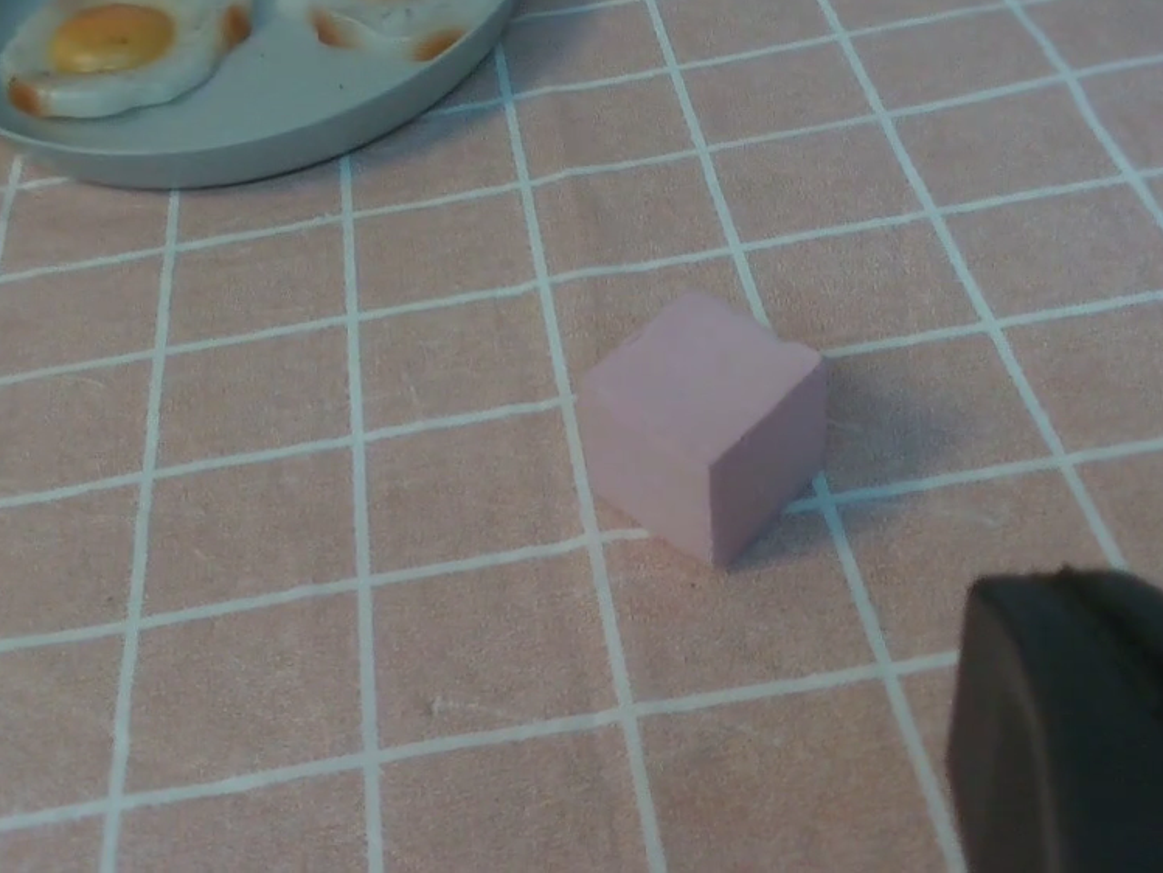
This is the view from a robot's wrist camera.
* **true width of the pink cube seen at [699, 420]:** 4.8 centimetres.
